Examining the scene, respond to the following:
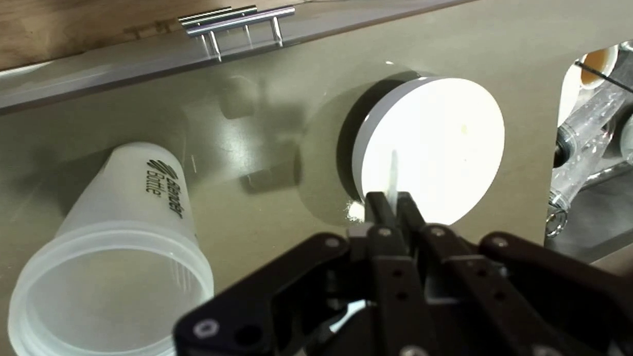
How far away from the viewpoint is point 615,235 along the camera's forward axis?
0.750m

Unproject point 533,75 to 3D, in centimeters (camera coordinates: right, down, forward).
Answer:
(26.3, -12.5, 45.5)

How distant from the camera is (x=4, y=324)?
0.359 meters

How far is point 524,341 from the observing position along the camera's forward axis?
7.1 cm

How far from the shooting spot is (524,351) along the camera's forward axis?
0.069 metres

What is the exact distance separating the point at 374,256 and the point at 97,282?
19.1 centimetres

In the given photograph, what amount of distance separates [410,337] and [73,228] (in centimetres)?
17.3

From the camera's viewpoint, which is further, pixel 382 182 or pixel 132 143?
pixel 382 182

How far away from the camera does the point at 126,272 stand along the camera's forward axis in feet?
0.808

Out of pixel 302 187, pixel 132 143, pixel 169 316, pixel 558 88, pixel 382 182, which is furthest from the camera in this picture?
pixel 558 88

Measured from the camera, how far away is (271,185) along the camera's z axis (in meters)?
0.394

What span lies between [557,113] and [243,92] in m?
0.413

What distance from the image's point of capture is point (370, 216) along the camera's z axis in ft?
0.497

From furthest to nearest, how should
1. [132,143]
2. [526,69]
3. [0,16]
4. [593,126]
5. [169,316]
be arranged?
[0,16] > [593,126] > [526,69] > [132,143] > [169,316]

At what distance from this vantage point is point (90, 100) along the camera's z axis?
1.018 feet

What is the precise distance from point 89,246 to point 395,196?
0.458ft

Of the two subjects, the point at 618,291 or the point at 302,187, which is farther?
the point at 302,187

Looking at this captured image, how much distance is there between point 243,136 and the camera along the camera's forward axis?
36.5cm

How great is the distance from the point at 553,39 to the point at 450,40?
14.8 centimetres

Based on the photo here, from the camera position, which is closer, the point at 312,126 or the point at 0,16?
the point at 312,126

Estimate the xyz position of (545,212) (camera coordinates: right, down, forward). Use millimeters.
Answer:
(350, 53, 570)

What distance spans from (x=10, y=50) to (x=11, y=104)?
945 millimetres

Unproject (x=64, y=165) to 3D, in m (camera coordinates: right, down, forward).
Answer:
(-0.213, -0.010, 0.323)
